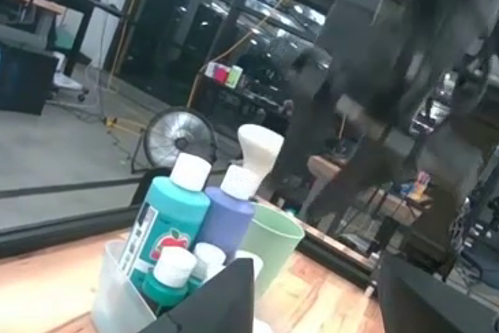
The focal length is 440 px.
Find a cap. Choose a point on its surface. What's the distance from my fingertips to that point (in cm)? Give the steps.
Where the fingertips would meet: pixel (324, 276), depth ≈ 11.0 cm
Cap: pixel (191, 169), depth ≈ 34.7 cm
Ahead = object depth - fingertip depth = 34.7 - 11.0 = 23.7 cm
Right of the fingertips ≈ -8.2 cm
Down from the fingertips ≈ -4.2 cm
Distance = √(ahead² + right² + down²) = √(23.7² + (-8.2)² + (-4.2)²) = 25.4 cm
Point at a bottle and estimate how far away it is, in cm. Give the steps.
Pixel: (176, 204)
Edge pixels: (146, 275), (196, 156)
Span in pixels = √((196 - 146)² + (275 - 156)²) = 129 px
Real span ≈ 10.0 cm
Distance from the camera = focal length × real span / span in pixels = 440 × 10.0 / 129 = 34.1 cm
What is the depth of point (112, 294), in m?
0.352
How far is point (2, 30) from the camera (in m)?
3.266
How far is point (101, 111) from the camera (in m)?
4.285
